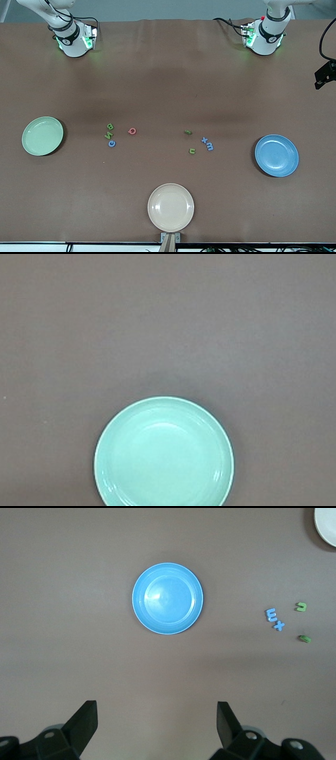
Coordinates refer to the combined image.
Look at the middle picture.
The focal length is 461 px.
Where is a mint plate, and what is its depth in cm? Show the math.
Position in the image: (164, 463)
Edges: (94, 466), (233, 466)
Size in pixels = 233 - 94 = 139 px
Real size ~ 19.8 cm
Depth = focal length * real size / size in pixels = 461 * 19.8 / 139 = 65.7 cm
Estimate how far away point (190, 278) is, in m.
0.671
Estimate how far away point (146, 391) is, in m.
0.675
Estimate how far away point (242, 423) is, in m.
0.674
